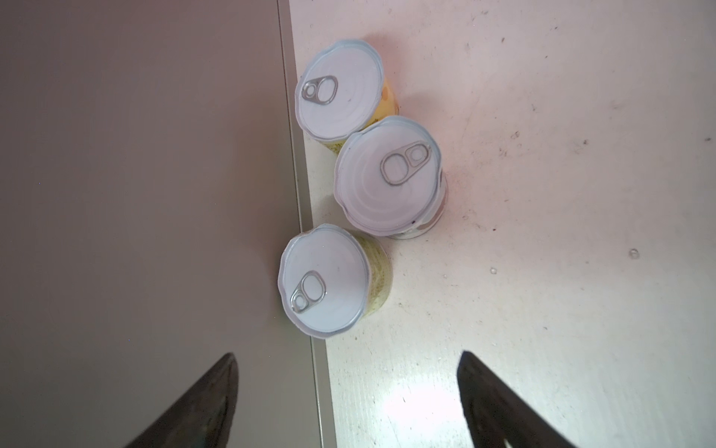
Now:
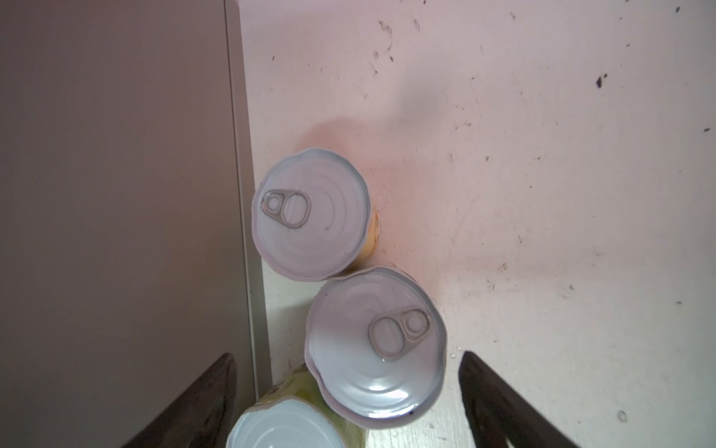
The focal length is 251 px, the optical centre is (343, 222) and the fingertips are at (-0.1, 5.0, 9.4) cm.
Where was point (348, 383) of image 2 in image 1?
[366, 207]
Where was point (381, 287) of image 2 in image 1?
[390, 131]
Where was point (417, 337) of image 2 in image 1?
[418, 164]
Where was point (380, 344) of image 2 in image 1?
[390, 175]
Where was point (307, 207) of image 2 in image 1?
[335, 86]
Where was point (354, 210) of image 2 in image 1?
[370, 81]
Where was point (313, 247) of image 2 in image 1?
[339, 115]
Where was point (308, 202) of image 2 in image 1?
[336, 82]
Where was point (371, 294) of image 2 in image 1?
[382, 138]
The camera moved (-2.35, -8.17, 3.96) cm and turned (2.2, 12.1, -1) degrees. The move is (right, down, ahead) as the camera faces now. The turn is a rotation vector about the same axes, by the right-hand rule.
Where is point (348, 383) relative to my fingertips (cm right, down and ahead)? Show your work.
Same point in image 1: (366, 207)
Lens distortion: small
With the camera's turn undone = (366, 207) rotated by (-2.2, -12.1, 1) degrees = (313, 217)
Shift in y = 217 - 383 = -166 px
Pixels from centre = 217 - 222 = -5 px
Depth = (focal length * move down - pixels from centre * move ahead) / shift = (251 * (-8.17) - (-5) * 3.96) / (-166) = (-2050.67 - (-19.8)) / (-166) = -2030.87 / (-166) = 12.2 cm
Right of the camera: about 0.3 cm
Down from the camera: about 7.3 cm
From the fingertips = (right, down, depth) - fingertips = (0.3, 7.3, 12.2) - (-0.1, 5.0, 9.4) = (0.4, 2.3, 2.8) cm
If I closed now, would that point be between the fingertips? no
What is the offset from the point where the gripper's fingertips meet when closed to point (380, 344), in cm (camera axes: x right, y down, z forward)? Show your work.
Same point in image 1: (390, 175)
Lens distortion: small
With the camera's turn undone = (390, 175) rotated by (-2.2, -12.1, 1) degrees = (337, 186)
Shift in y = 186 - 344 = -158 px
Pixels from centre = 186 - 222 = -36 px
Depth = (focal length * move down - pixels from centre * move ahead) / shift = (251 * (-8.17) - (-36) * 3.96) / (-158) = (-2050.67 - (-142.56)) / (-158) = -1908.11 / (-158) = 12.1 cm
Right of the camera: about 1.8 cm
Down from the camera: about 5.5 cm
From the fingertips = (right, down, depth) - fingertips = (1.8, 5.5, 12.1) - (-0.1, 5.0, 9.4) = (1.9, 0.5, 2.7) cm
If I closed now, would that point be between the fingertips? no
